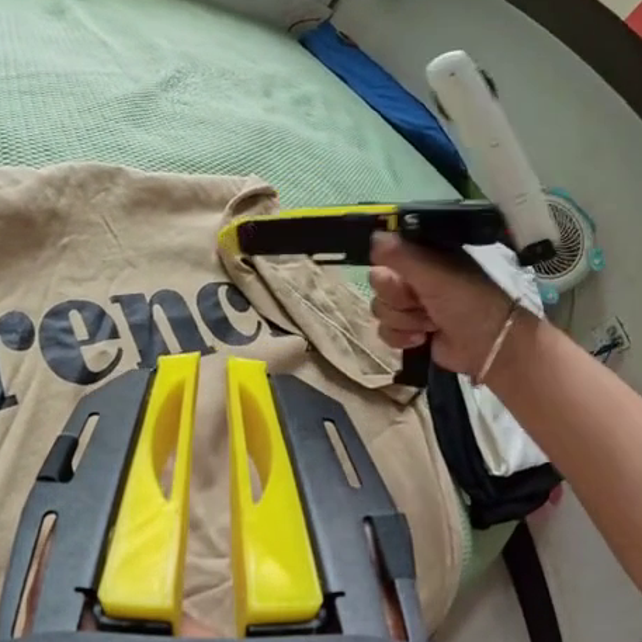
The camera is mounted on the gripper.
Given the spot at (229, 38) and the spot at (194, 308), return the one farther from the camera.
spot at (229, 38)
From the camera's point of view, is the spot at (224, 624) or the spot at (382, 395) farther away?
spot at (382, 395)
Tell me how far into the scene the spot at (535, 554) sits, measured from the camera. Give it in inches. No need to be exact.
49
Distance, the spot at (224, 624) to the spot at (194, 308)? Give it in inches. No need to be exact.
9
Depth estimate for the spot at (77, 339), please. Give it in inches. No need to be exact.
9
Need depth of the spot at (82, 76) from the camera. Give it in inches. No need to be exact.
16
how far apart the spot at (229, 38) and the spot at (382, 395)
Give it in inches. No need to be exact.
39
